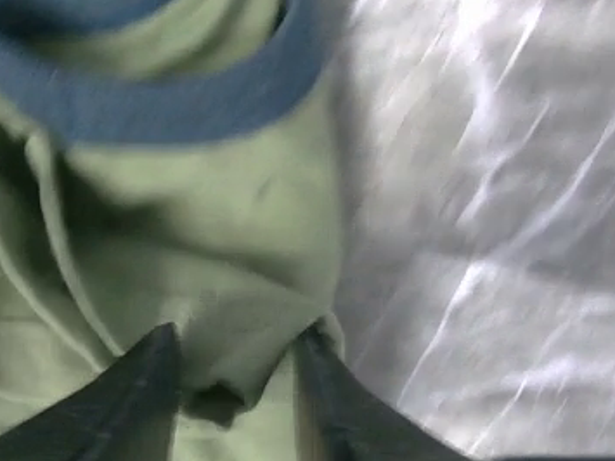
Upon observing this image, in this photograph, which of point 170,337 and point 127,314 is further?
point 127,314

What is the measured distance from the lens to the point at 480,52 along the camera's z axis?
0.150 m

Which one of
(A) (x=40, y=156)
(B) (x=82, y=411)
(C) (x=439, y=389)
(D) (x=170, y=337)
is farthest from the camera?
(C) (x=439, y=389)

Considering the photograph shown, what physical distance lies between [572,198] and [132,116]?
0.099 m

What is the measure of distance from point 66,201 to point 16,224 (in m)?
0.014

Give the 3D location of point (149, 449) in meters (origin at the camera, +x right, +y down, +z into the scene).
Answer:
(-0.024, 0.034, 0.102)

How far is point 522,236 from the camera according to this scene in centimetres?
16.4

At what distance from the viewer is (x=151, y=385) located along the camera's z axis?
107 millimetres

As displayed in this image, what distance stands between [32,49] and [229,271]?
6.9 cm

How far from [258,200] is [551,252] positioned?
0.228 ft

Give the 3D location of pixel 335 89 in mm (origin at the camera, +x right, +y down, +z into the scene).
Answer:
(6, -33, 164)

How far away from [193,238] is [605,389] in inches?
4.28

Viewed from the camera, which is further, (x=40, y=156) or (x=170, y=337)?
(x=40, y=156)

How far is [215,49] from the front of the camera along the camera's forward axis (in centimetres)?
14.7

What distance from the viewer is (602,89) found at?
0.145 meters

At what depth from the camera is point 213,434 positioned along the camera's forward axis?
168 millimetres

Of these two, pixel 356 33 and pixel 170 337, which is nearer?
pixel 170 337

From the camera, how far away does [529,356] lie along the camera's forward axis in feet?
0.578

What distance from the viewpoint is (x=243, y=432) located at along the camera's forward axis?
0.556 feet

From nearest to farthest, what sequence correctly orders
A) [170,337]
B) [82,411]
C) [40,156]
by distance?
[82,411]
[170,337]
[40,156]

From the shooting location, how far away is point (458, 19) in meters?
0.149

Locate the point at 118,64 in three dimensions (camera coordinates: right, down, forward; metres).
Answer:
(-0.042, -0.037, 0.151)

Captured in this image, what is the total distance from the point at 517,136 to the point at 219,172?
6.7 cm
